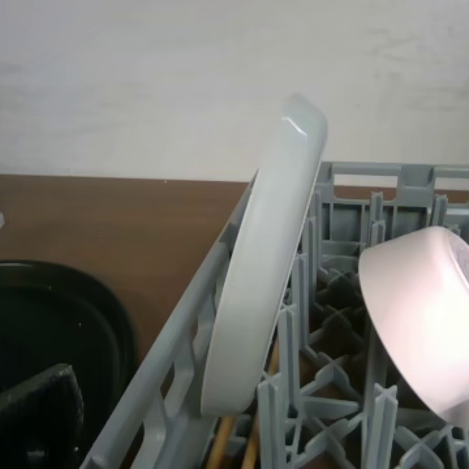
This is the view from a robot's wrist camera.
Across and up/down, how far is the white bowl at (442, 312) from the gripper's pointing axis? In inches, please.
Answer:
Move 3.2 in right and 2.1 in down.
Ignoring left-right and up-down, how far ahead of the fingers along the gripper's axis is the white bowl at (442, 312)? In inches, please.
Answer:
About 4.2 in along the axis.
